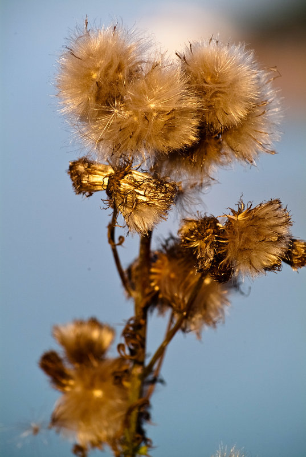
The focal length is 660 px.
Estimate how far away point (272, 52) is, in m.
0.152
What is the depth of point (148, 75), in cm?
10.8
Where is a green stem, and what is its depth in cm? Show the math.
Position in the image: (174, 327)
Opposite edges: (146, 375), (203, 277)
Size in pixels = √((203 − 146)² + (375 − 277)²) = 113 px
Physical size ≈ 2.1 cm
Depth = focal length × physical size ÷ size in pixels = 660 × 2.1 ÷ 113 = 12.3 cm
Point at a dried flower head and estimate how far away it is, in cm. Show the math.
Position in the image: (88, 384)
Opposite edges: (78, 320), (98, 447)
Size in pixels = √((98 − 78)² + (447 − 320)²) = 129 px
Physical size ≈ 2.6 cm
Depth = focal length × physical size ÷ size in pixels = 660 × 2.6 ÷ 129 = 13.3 cm
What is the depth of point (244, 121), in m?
0.115
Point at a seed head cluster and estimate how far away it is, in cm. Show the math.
Position in the image: (182, 285)
Opposite edges: (156, 252), (215, 324)
Size in pixels = √((215 − 156)² + (324 − 252)²) = 93 px
Physical size ≈ 1.8 cm
Depth = focal length × physical size ÷ size in pixels = 660 × 1.8 ÷ 93 = 12.8 cm
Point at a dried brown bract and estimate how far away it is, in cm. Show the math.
Position in the image: (126, 191)
Opposite edges: (69, 166), (167, 210)
Size in pixels = √((167 − 69)² + (210 − 166)²) = 107 px
Physical size ≈ 1.8 cm
Depth = focal length × physical size ÷ size in pixels = 660 × 1.8 ÷ 107 = 11.1 cm
